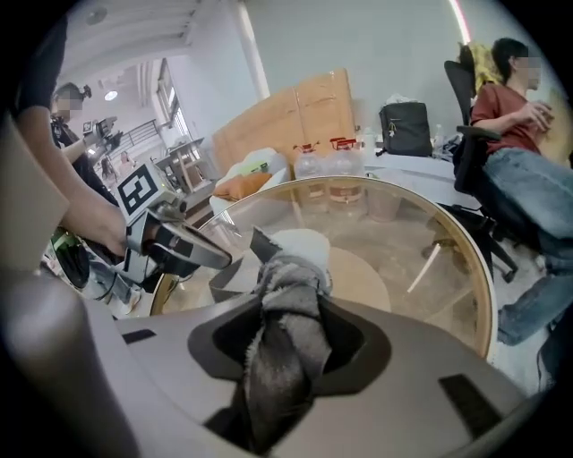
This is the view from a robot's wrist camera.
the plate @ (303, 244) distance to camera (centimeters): 12
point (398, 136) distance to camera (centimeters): 72
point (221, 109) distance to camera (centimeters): 154
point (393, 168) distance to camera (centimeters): 83
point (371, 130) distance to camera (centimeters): 88
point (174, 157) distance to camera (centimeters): 181
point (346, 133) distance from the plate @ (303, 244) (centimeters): 115
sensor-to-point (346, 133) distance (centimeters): 87
